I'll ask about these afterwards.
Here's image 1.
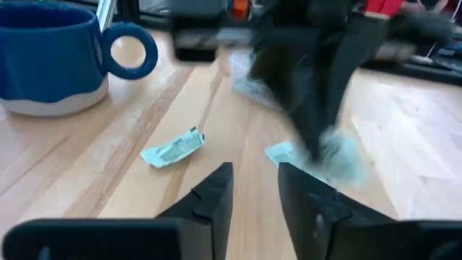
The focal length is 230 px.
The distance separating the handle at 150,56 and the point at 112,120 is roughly 8.9 cm.
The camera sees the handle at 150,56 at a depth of 27.5 cm.
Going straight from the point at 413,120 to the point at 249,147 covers 27.0 cm.
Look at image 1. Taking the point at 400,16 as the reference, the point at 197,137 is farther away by 7.8 cm.
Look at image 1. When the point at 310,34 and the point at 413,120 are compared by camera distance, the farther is the point at 413,120.
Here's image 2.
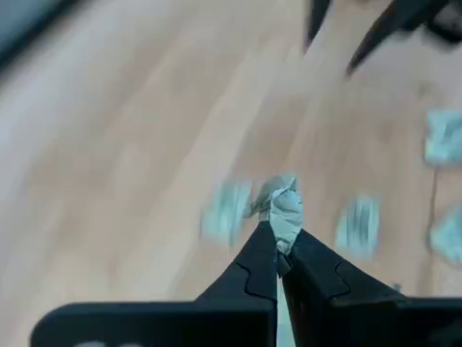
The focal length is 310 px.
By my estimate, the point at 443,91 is 34.1 cm from the camera.
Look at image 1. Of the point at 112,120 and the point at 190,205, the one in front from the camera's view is the point at 190,205.
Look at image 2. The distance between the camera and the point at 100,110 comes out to 35.0 cm.
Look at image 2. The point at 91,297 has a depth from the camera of 25.4 cm.
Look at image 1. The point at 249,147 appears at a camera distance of 24.2 cm.
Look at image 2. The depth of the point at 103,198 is 29.7 cm.
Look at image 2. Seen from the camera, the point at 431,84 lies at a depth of 34.7 cm.
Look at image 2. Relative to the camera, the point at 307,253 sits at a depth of 7.8 cm.
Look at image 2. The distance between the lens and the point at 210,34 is 40.4 cm.
